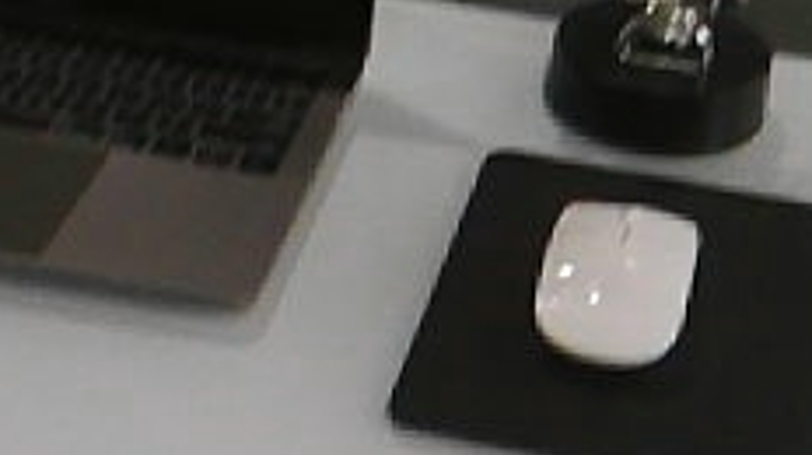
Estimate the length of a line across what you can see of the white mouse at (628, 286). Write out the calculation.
True size ≈ 5.6 cm
Opposite edges: (544, 268), (687, 300)
Size in the image = √((687 - 544)² + (300 - 268)²) = 147 px
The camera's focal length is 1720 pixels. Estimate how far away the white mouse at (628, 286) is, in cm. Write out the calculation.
Distance = focal length × true size / size in the image = 1720 × 5.6 / 147 = 65.5 cm
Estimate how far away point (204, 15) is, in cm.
82.3
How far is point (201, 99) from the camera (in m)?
0.775
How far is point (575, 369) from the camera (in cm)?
64.7
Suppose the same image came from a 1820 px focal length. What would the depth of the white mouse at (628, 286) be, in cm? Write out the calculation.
Distance = focal length × true size / size in the image = 1820 × 5.6 / 147 = 69.3 cm
